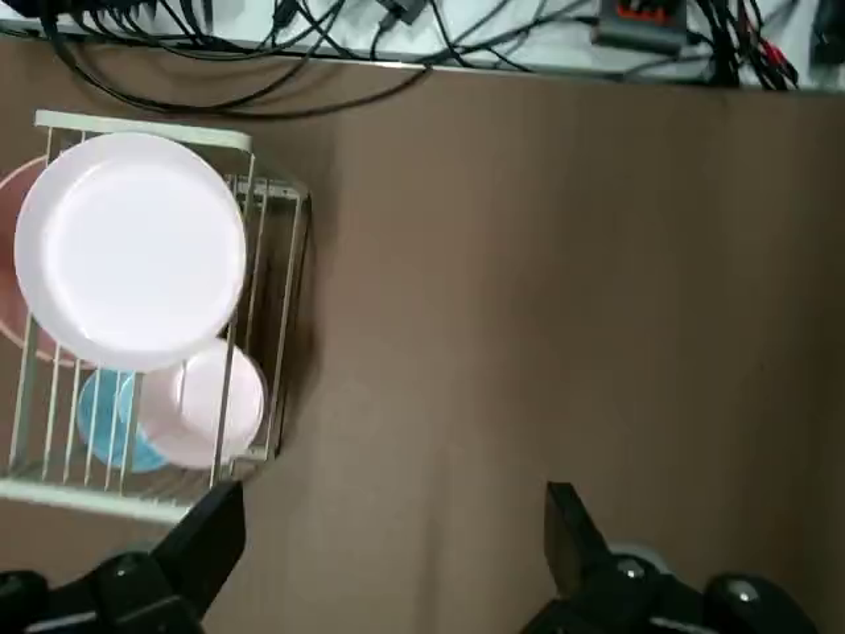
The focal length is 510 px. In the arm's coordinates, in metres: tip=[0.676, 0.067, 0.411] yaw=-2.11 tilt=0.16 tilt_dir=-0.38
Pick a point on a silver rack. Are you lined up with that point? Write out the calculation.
Silver rack: at (103, 492)
Where the gripper would land: (433, 379)
Offset right in the image: about -0.274 m
Offset up in the image: about -0.082 m
Image right, in the arm's axes = (cos(yaw), sin(yaw)) = (cos(-2.11), sin(-2.11)) = (-0.513, -0.858)
Image up, in the arm's axes = (-sin(yaw), cos(yaw)) = (0.858, -0.513)
Move = offset right * image right + offset up * image up = -0.274 * (-0.513, -0.858) + (-0.082) * (0.858, -0.513) = (0.070, 0.277) m
New position = tip + move = (0.676, 0.067) + (0.070, 0.277) = (0.746, 0.344) m
Distance to move = sqrt(0.070^2 + 0.277^2) = 0.286 m
Lined up (within 0.02 m)? 0.286 >= 0.02, so no
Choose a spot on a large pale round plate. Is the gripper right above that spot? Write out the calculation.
Large pale round plate: at (130, 241)
Where the gripper would land: (433, 379)
Offset right in the image: about -0.237 m
Offset up in the image: about 0.125 m
Image right, in the arm's axes = (cos(yaw), sin(yaw)) = (cos(-2.11), sin(-2.11)) = (-0.513, -0.858)
Image up, in the arm's axes = (-sin(yaw), cos(yaw)) = (0.858, -0.513)
Move = offset right * image right + offset up * image up = -0.237 * (-0.513, -0.858) + 0.125 * (0.858, -0.513) = (0.229, 0.139) m
New position = tip + move = (0.676, 0.067) + (0.229, 0.139) = (0.905, 0.206) m
Distance to move = sqrt(0.229^2 + 0.139^2) = 0.268 m
Lined up (within 0.02 m)? 0.268 >= 0.02, so no
